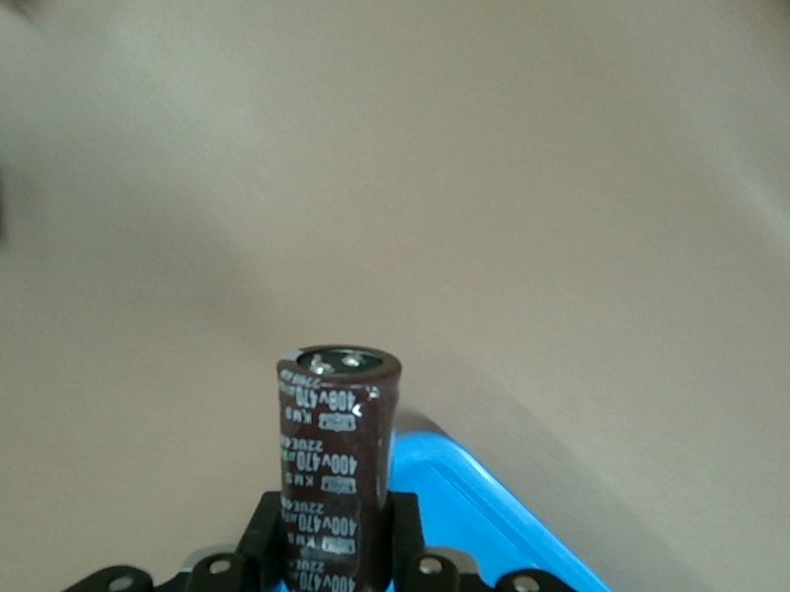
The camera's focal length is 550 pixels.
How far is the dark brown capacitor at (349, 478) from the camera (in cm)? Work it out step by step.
Physical span: about 2.6 cm
Opposite edges: (281, 478), (388, 478)
Apparent span = 388 - 281 = 107 px
Distance = focal length * physical span / apparent span = 550 * 2.6 / 107 = 13.4 cm
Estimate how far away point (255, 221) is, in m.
0.33
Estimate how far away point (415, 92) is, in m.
0.32
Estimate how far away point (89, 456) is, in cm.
33.6
